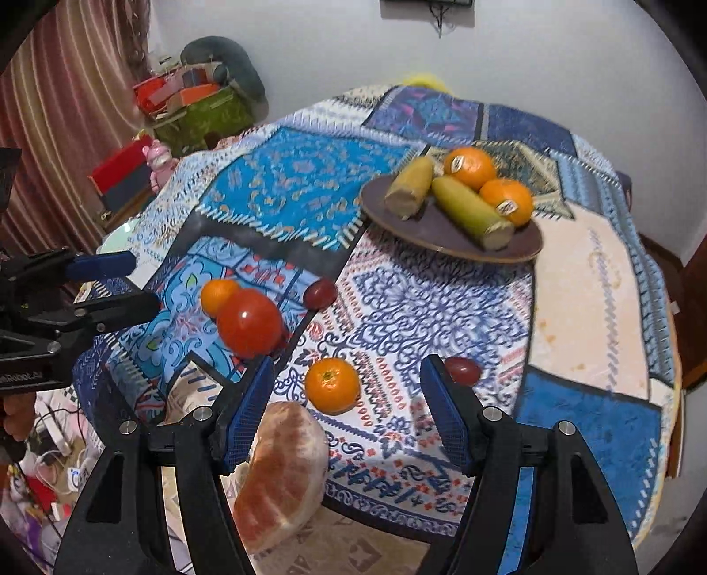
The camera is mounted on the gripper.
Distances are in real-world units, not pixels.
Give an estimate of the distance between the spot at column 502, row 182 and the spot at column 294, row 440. 11.3 inches
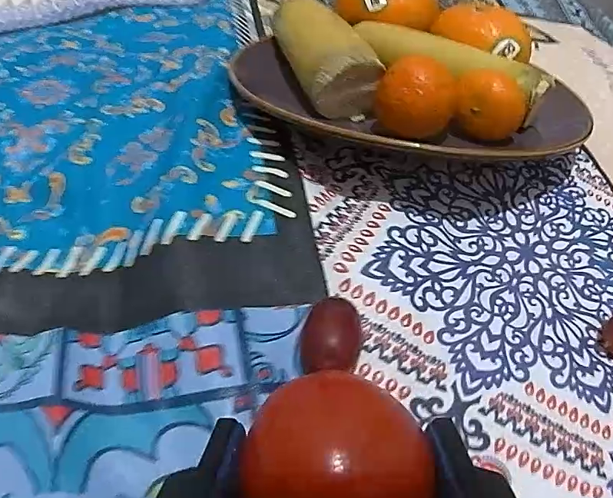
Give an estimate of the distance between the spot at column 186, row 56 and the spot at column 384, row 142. 6.0 inches
